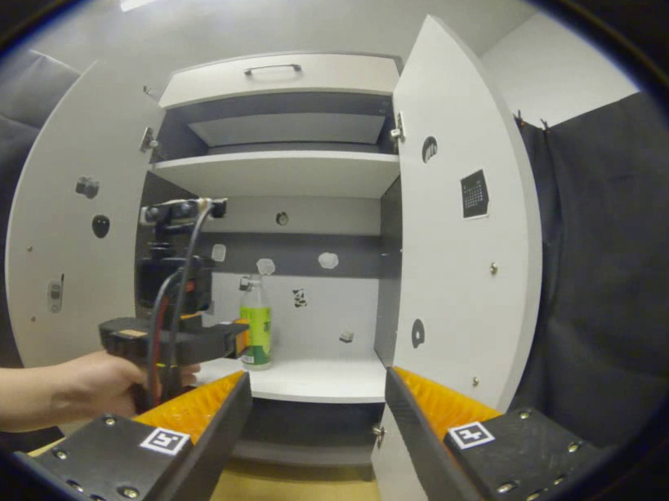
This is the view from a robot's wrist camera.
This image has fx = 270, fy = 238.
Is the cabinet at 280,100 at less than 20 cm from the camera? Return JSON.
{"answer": false}
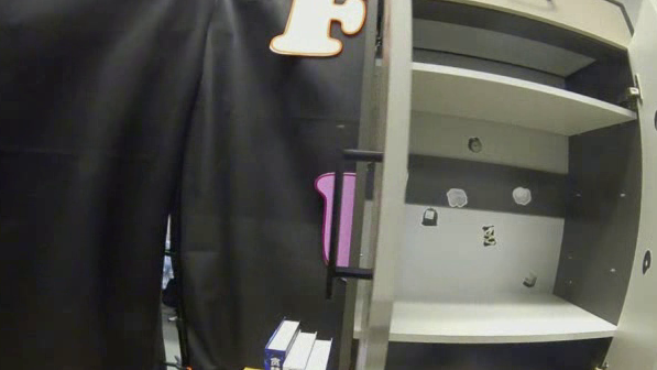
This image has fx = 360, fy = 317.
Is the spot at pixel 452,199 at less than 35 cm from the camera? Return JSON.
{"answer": false}
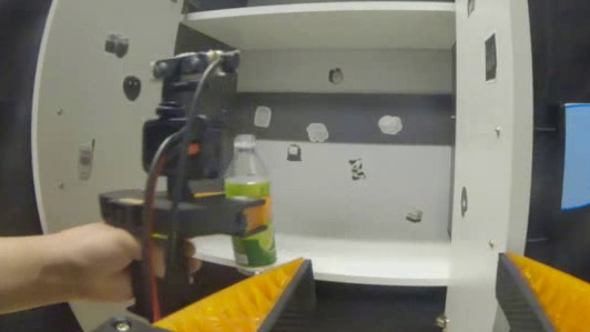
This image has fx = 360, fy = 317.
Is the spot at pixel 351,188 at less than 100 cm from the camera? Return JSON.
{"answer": true}
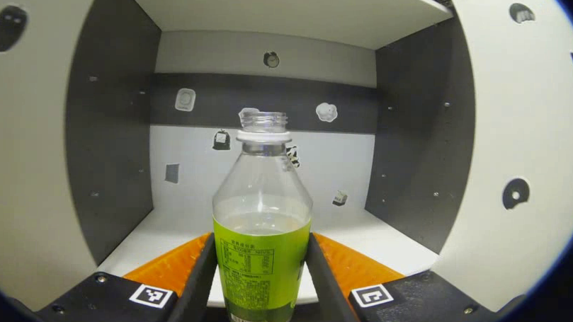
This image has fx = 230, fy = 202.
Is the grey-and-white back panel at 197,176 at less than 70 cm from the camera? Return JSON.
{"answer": true}
